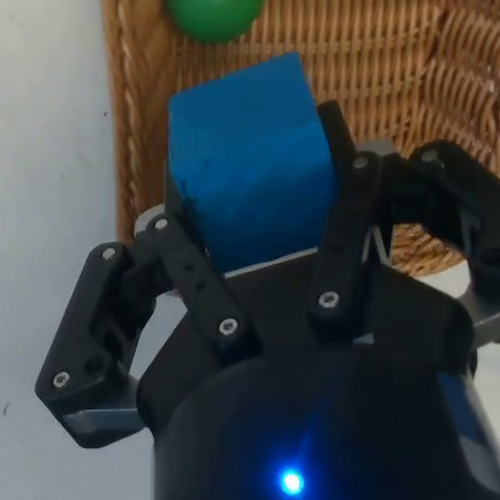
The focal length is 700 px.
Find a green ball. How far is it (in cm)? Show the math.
Pixel: (212, 0)
Edge pixels: (166, 6), (262, 6)
Apparent span = 262 - 166 = 96 px
True span: about 4.0 cm
Distance from the camera = focal length * true span / apparent span = 700 * 4.0 / 96 = 29.2 cm
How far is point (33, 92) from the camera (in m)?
0.37
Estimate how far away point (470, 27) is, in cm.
32.3
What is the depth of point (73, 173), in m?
0.40
